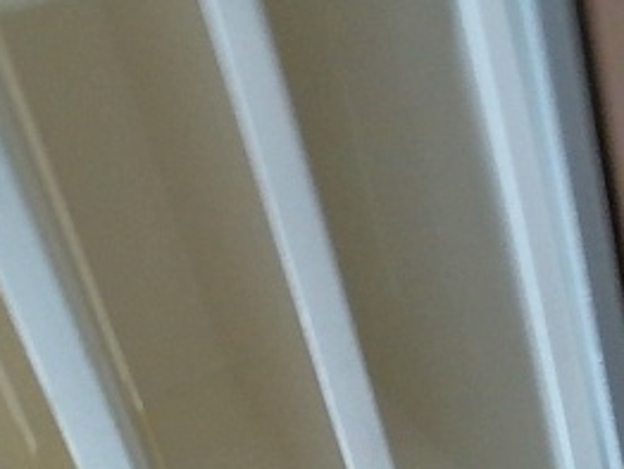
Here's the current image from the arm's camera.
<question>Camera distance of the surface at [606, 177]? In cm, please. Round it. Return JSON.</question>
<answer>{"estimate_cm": 26}</answer>
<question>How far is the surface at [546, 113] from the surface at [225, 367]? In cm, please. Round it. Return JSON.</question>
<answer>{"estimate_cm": 38}</answer>
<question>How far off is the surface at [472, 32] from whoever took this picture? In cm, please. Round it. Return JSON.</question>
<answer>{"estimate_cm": 25}</answer>
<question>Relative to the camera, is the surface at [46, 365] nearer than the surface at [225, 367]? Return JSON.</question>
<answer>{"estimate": true}</answer>
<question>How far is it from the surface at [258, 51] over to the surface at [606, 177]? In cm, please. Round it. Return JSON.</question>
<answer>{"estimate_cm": 11}</answer>
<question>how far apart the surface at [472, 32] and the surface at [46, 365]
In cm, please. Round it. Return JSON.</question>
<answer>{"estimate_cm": 14}</answer>
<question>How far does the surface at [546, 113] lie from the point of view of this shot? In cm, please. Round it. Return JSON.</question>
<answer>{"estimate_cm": 25}</answer>
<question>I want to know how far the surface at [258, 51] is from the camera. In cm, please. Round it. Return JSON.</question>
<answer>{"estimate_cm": 23}</answer>
